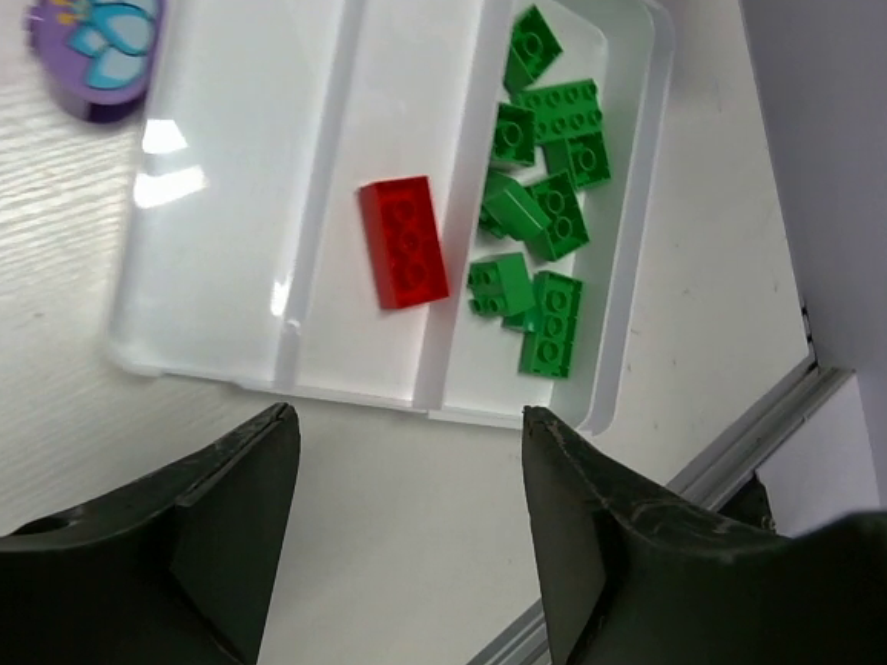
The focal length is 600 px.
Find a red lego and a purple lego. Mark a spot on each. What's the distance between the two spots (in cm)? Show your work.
Red lego: pixel (399, 215), depth ≈ 30.5 cm
Purple lego: pixel (95, 26), depth ≈ 22.5 cm
Gap in the image plane ≈ 12.3 cm
Depth gap = 30.5 − 22.5 = 8.0 cm
Straight-line distance = √(gap in the image plane² + depth gap²) = √(12.3² + 8.0²) = 14.7 cm
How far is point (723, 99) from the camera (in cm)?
47.5
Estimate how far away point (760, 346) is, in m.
0.526
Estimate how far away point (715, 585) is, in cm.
4.8
